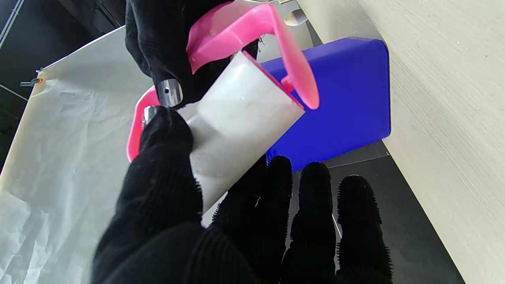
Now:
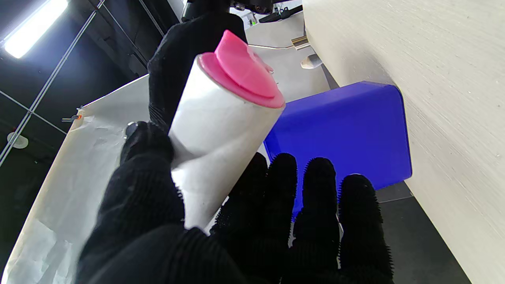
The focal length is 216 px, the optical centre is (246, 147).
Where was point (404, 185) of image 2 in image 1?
[381, 144]
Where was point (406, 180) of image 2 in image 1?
[384, 139]
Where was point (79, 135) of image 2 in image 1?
[42, 101]
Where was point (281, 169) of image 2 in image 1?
moved
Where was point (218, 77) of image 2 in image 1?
moved
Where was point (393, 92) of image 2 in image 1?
[379, 47]
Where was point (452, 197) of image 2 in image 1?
[427, 152]
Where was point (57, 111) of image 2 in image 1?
[13, 74]
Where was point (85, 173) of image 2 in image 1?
[54, 142]
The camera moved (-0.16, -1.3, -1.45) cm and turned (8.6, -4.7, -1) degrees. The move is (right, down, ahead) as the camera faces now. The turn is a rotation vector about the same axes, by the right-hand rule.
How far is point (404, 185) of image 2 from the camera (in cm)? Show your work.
Same point in image 1: (381, 144)
Lens distortion: small
Without the rotation = (381, 144) rotated by (-8.6, 4.7, 1) degrees = (408, 180)
Shift in y = 180 - 185 = -5 px, too small to triangulate
Depth by eye ≈ 51.7 cm
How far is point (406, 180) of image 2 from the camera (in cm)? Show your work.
Same point in image 1: (384, 139)
Lens distortion: small
Without the rotation = (384, 139) rotated by (-8.6, 4.7, 1) degrees = (411, 175)
Shift in x = 411 - 406 = 5 px, too small to triangulate
Depth by eye ≈ 43.5 cm
